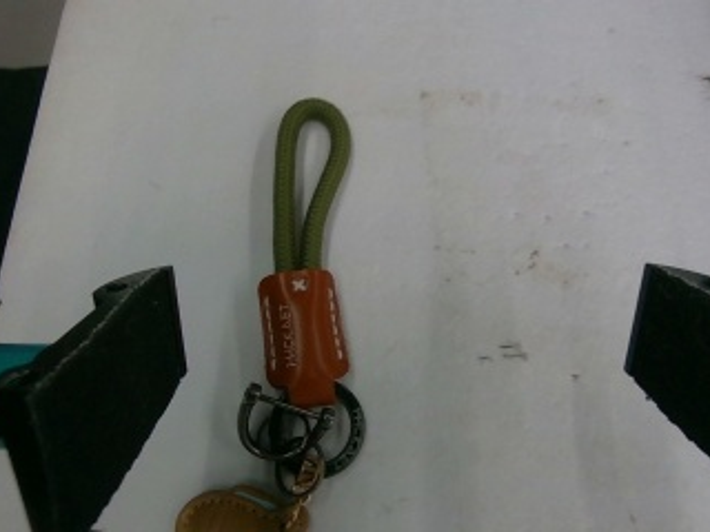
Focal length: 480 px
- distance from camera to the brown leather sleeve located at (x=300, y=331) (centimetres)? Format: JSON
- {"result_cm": 14.0}
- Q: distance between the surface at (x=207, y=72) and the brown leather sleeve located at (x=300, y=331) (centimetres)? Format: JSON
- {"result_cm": 10.8}
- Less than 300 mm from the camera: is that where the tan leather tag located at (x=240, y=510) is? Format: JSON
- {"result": true}
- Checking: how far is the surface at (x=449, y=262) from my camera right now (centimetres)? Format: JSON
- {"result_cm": 16.2}
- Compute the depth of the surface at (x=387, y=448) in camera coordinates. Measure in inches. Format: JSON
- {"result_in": 5.6}
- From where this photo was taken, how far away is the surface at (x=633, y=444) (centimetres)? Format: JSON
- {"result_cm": 14.6}
